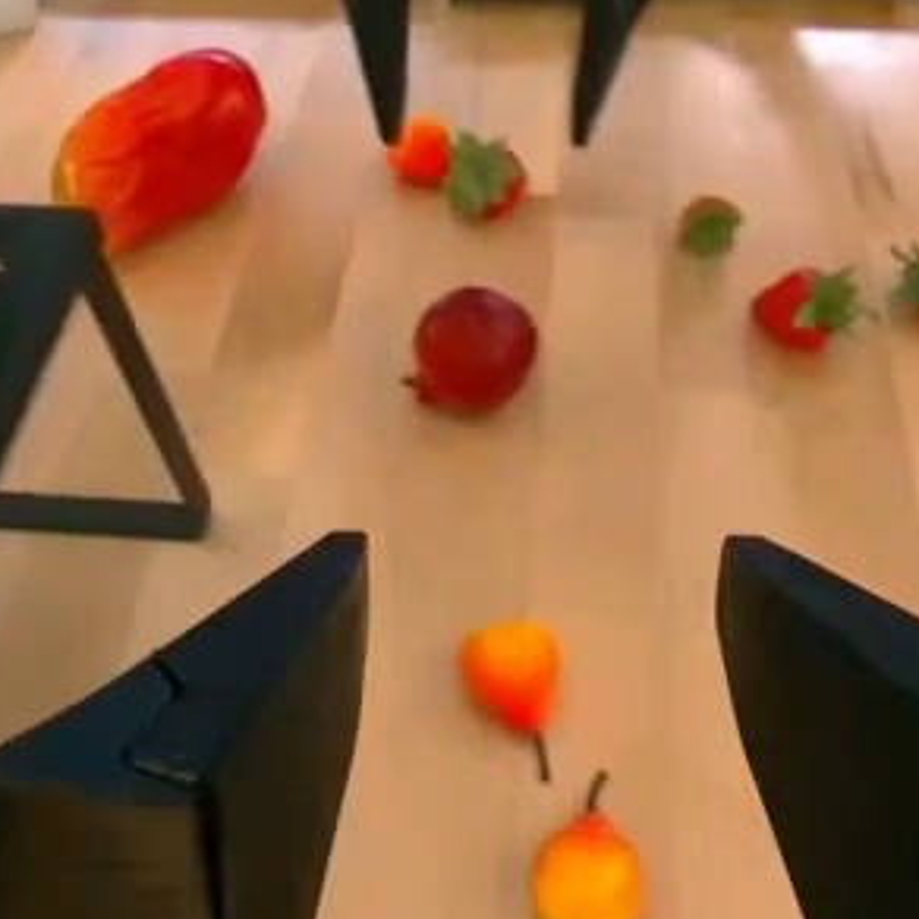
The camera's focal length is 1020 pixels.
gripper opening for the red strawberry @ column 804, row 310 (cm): 3.9
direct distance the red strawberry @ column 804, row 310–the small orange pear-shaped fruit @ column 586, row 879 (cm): 23.6
